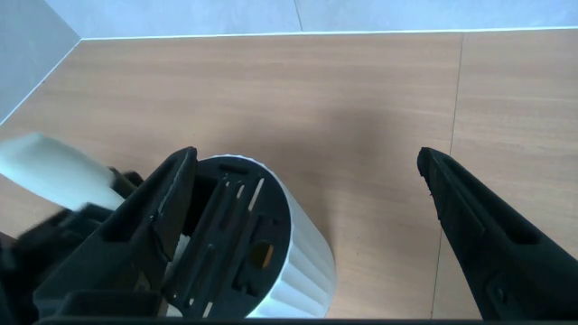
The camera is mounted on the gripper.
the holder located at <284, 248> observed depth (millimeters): 211
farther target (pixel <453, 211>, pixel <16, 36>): pixel <16, 36>
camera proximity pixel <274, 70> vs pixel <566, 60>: pixel <566, 60>
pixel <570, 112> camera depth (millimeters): 410
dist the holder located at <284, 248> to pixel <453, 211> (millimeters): 134
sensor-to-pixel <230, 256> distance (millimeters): 220
